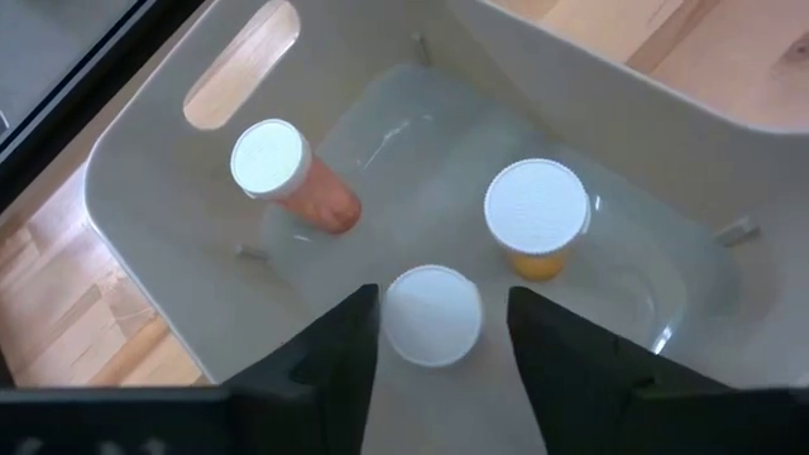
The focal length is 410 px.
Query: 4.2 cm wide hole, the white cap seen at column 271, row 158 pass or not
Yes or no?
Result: Yes.
